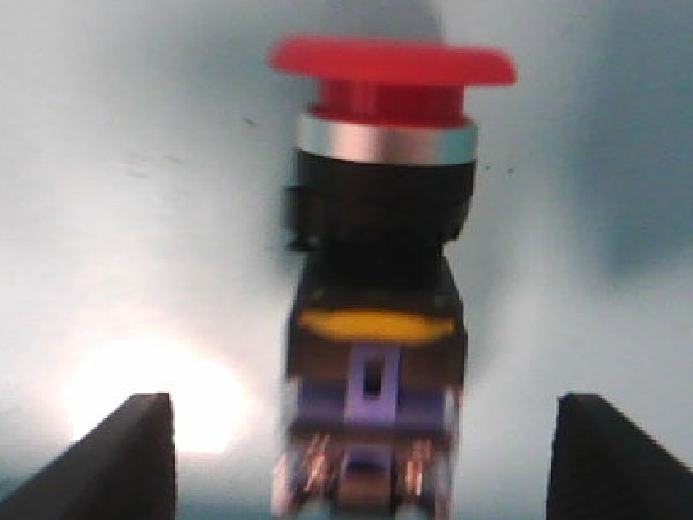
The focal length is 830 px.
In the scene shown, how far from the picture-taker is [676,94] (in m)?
0.160

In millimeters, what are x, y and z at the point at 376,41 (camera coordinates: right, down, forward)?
(6, -43, 161)

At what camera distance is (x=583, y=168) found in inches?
6.49

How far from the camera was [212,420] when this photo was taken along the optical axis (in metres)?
0.183

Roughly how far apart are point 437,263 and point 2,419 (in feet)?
0.350

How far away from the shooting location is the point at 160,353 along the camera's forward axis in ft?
0.590

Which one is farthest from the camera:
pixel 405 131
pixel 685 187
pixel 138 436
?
pixel 685 187

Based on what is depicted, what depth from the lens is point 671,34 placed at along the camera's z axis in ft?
0.517

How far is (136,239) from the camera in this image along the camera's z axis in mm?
173

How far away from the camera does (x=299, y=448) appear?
14.4 centimetres

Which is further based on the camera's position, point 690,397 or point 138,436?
point 690,397

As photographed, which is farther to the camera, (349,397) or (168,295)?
(168,295)

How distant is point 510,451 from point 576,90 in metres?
0.078

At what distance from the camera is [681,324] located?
171mm

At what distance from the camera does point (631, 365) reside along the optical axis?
174mm

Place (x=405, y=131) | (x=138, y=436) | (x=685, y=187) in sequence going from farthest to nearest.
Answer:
(x=685, y=187) → (x=405, y=131) → (x=138, y=436)

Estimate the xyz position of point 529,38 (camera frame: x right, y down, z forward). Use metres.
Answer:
(0.035, -0.043, 0.159)

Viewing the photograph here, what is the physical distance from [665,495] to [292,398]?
70 millimetres

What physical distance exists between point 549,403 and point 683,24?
81 millimetres

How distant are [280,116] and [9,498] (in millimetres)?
98

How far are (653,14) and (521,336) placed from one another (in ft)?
0.225

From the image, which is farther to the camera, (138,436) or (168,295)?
(168,295)

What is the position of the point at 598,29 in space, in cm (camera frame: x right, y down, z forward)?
(4.8, -4.4, 15.8)
